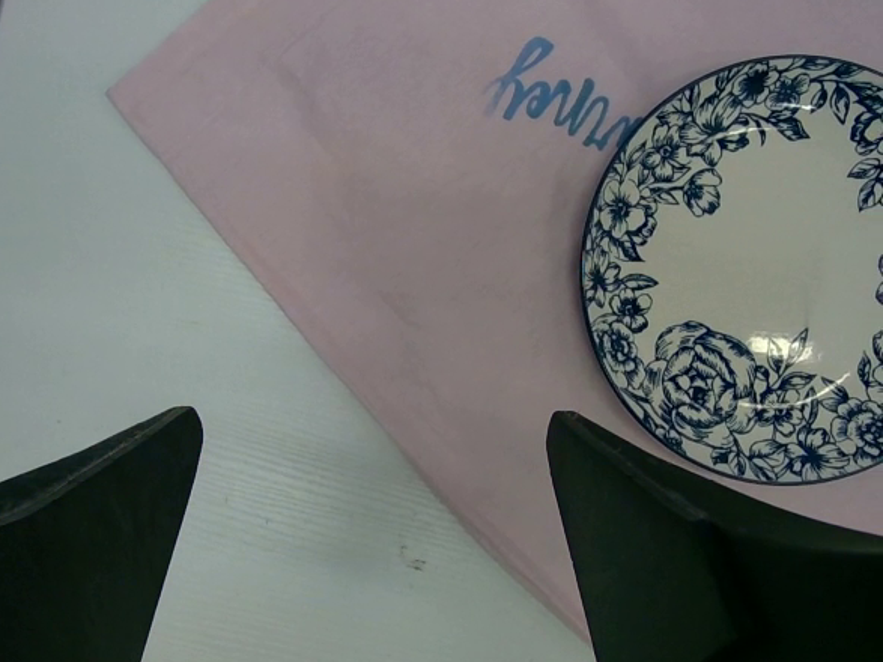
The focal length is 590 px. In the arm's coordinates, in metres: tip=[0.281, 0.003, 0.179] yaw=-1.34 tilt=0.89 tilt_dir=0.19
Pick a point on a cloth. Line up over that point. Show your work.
Cloth: at (366, 134)
Going straight down, the gripper lands at: (372, 388)
Error right in the picture ~ -0.004 m
Error up in the picture ~ 0.133 m
Picture right, in the arm's axes = (cos(yaw), sin(yaw)) = (cos(-1.34), sin(-1.34)) = (0.229, -0.973)
Picture up, in the arm's axes = (-sin(yaw), cos(yaw)) = (0.973, 0.229)
Move = error right * picture right + error up * picture up = -0.004 * (0.229, -0.973) + 0.133 * (0.973, 0.229) = (0.128, 0.034) m
Goal = tip + move = (0.281, 0.003) + (0.128, 0.034) = (0.409, 0.037) m
Length of the move = sqrt(0.128**2 + 0.034**2) = 0.132 m
Lined up to begin with (within 0.02 m)? 0.132 >= 0.02, so no
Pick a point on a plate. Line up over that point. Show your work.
Plate: at (734, 239)
Going straight down, the gripper lands at: (372, 388)
Error right in the picture ~ 0.191 m
Error up in the picture ~ 0.079 m
Picture right, in the arm's axes = (cos(yaw), sin(yaw)) = (cos(-1.34), sin(-1.34)) = (0.229, -0.973)
Picture up, in the arm's axes = (-sin(yaw), cos(yaw)) = (0.973, 0.229)
Move = error right * picture right + error up * picture up = 0.191 * (0.229, -0.973) + 0.079 * (0.973, 0.229) = (0.121, -0.168) m
Goal = tip + move = (0.281, 0.003) + (0.121, -0.168) = (0.402, -0.165) m
Length of the move = sqrt(0.121**2 + (-0.168)**2) = 0.207 m
Lined up to begin with (within 0.02 m)? 0.207 >= 0.02, so no
